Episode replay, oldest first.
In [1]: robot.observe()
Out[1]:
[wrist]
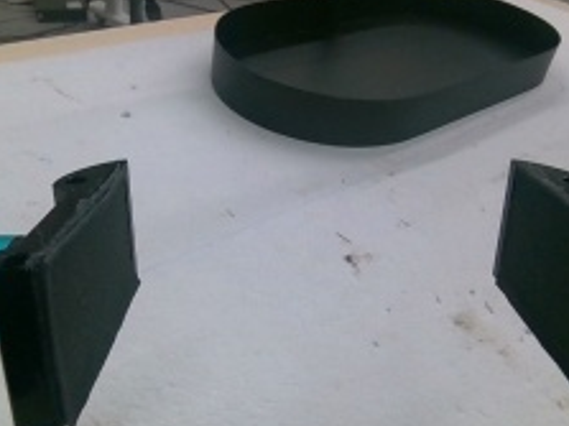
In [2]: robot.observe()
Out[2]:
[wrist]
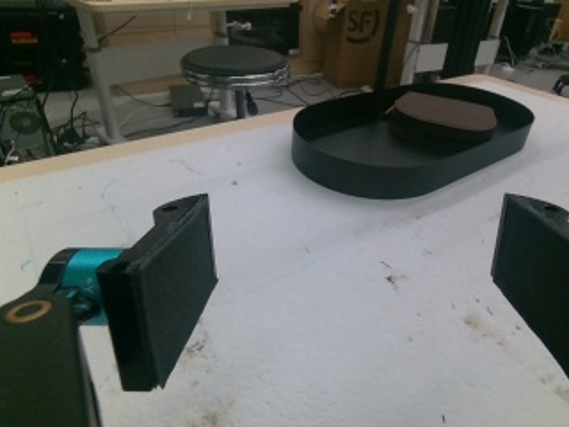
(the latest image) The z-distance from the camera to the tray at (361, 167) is 29 cm.
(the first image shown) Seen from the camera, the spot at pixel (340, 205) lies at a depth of 27 cm.
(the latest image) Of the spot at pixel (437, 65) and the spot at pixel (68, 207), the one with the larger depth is the spot at pixel (437, 65).
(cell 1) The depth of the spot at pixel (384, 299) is 22 cm.
